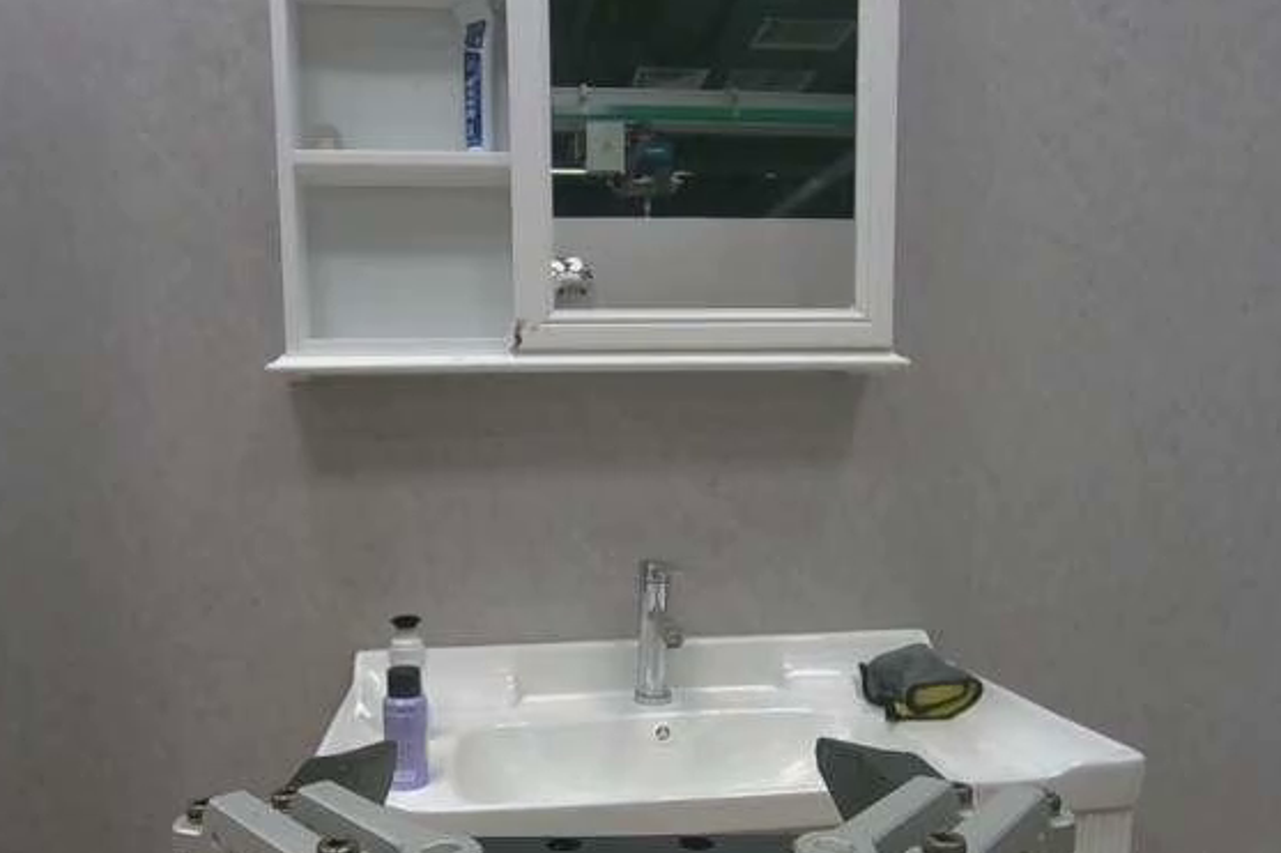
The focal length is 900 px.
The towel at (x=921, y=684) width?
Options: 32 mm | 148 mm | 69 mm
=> 148 mm
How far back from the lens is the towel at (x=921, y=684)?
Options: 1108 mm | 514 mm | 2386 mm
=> 1108 mm
